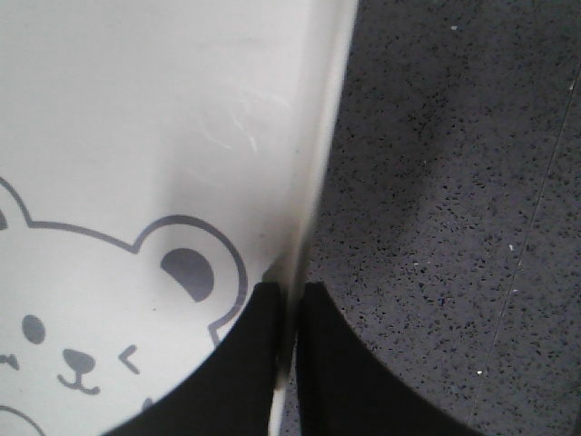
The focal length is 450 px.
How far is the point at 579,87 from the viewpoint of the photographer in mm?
251

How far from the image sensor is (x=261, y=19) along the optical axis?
0.11 meters

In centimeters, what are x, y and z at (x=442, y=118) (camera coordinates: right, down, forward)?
(8.8, -5.0, 26.2)

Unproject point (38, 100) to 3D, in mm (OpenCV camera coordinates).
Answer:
(-88, -36, 157)

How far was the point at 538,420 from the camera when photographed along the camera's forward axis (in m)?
0.25

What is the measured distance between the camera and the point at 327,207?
10.66 inches

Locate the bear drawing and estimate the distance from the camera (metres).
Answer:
(110, 318), 0.163 metres

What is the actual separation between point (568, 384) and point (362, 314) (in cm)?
11.5

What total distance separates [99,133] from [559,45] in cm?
24.7

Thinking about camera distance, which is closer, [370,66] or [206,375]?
[206,375]

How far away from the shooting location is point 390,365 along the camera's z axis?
26.1 cm

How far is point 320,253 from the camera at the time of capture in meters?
0.27

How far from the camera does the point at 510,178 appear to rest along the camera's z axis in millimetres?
255

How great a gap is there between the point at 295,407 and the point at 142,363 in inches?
5.41

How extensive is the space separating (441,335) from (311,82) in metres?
0.19

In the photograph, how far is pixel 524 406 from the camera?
9.76 inches

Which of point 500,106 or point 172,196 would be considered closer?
point 172,196

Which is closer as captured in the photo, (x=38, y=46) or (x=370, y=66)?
(x=38, y=46)
